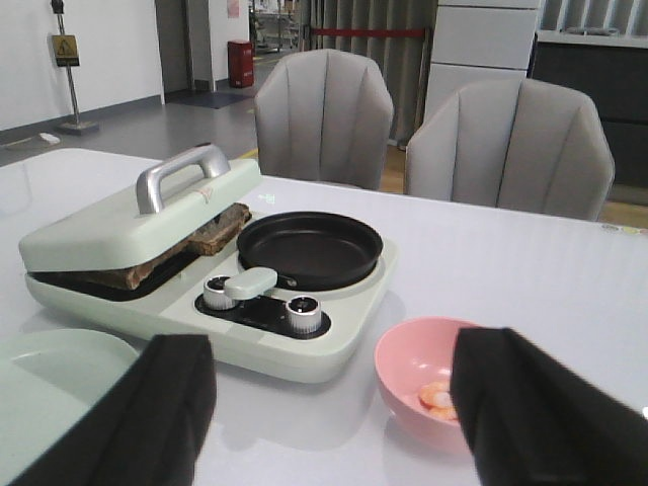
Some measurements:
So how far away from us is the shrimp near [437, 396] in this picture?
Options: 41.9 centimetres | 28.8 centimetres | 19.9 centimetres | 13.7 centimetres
41.9 centimetres
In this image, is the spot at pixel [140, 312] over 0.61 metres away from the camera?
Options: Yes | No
No
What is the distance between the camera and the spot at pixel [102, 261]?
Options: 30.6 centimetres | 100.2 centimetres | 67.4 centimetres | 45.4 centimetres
45.4 centimetres
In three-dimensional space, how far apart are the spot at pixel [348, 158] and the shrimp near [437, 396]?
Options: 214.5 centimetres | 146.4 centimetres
146.4 centimetres
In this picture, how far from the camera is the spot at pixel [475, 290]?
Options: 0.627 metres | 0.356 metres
0.627 metres
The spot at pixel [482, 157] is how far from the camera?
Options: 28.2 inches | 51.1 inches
51.1 inches
